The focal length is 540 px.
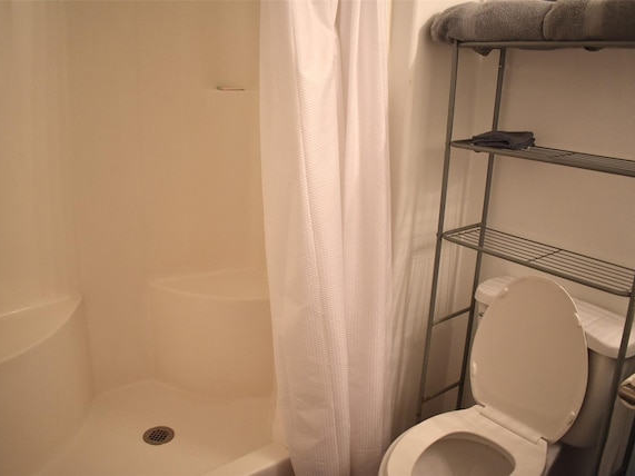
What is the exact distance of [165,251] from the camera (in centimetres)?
223

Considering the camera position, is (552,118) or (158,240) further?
(158,240)

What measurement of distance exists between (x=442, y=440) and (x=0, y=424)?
131 cm

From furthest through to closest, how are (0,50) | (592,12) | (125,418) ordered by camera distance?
(125,418) → (0,50) → (592,12)

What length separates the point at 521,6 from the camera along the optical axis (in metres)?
1.34

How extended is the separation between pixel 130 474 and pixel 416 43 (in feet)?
5.29

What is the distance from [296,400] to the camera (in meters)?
1.54

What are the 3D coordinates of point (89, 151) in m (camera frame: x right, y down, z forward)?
(-0.83, -0.31, 1.99)

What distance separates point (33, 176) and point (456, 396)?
1672 millimetres

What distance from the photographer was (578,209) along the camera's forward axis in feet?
5.12

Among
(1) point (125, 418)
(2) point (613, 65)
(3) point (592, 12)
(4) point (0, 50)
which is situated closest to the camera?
(3) point (592, 12)

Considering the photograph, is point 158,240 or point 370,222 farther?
point 158,240

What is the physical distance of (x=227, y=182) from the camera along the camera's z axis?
7.44ft

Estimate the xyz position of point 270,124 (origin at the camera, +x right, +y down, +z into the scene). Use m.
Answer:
(-0.12, -0.29, 1.38)

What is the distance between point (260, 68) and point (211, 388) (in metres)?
1.34

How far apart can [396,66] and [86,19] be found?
1115mm

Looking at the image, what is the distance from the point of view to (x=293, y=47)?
128 centimetres

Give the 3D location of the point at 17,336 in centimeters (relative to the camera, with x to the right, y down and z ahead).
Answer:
(-96, 31, 175)

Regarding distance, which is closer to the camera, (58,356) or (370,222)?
(370,222)

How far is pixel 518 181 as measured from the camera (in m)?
1.69

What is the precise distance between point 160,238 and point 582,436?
1628 mm

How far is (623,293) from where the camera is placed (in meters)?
1.25

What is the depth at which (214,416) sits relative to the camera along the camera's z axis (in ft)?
6.83
